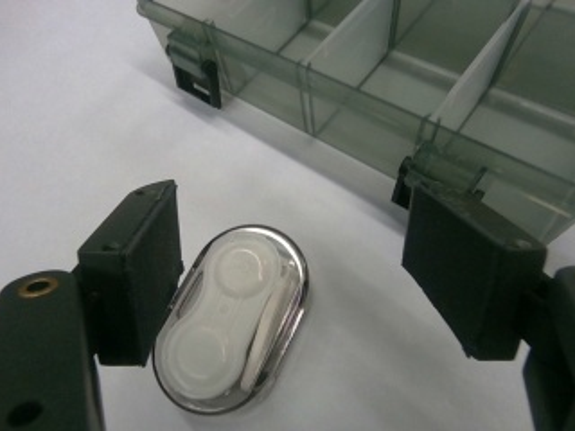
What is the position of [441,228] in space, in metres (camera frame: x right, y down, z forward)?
(0.035, 0.003, 0.091)

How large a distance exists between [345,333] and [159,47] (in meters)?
0.18

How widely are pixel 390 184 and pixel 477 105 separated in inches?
2.11

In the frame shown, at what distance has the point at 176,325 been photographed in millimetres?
127

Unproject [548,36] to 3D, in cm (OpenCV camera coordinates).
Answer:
(9.2, -6.3, 14.2)

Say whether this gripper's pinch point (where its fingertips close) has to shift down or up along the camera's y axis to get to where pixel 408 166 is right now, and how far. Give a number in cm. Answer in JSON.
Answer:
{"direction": "up", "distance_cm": 2.5}

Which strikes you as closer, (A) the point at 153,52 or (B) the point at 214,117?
(B) the point at 214,117

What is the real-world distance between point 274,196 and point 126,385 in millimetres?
89

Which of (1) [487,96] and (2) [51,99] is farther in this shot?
(2) [51,99]

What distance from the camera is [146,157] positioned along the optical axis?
179 millimetres

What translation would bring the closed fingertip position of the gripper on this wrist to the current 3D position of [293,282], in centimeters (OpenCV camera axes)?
(0.0, 1.3, 1.6)

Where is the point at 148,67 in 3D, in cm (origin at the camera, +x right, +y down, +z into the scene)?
(-7.6, -8.1, 20.8)

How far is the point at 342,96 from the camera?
0.435ft

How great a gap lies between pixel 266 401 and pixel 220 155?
0.10m

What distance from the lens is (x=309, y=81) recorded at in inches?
5.45

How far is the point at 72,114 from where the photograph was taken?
0.20 metres

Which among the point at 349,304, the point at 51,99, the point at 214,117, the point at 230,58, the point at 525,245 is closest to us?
the point at 525,245

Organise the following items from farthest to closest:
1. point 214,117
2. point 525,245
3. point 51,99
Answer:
point 51,99, point 214,117, point 525,245

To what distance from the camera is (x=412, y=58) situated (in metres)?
0.19

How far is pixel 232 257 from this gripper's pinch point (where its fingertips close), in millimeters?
30

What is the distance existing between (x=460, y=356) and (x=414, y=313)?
0.02 metres

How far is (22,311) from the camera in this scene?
2.42 inches

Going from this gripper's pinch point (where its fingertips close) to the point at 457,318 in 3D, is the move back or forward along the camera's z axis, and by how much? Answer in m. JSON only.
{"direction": "back", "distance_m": 0.028}

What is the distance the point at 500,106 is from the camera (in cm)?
16.8

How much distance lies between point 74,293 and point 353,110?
103mm

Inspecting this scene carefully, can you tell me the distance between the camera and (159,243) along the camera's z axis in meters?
0.09
